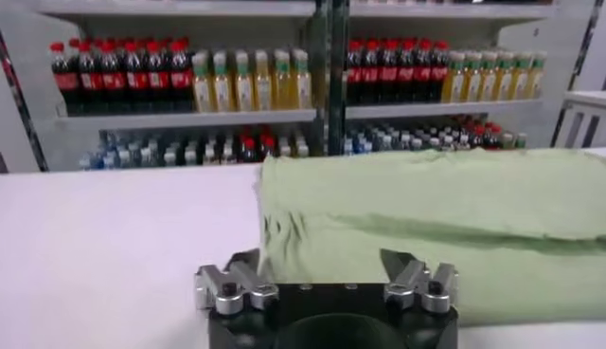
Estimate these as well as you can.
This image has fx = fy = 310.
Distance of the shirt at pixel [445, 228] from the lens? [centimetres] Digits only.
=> 32.1
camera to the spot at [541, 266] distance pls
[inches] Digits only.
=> 10.7
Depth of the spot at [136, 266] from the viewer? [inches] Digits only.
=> 10.6
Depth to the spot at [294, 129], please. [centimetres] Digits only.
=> 137.5
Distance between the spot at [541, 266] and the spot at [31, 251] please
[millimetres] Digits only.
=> 461
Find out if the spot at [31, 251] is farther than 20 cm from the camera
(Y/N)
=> Y
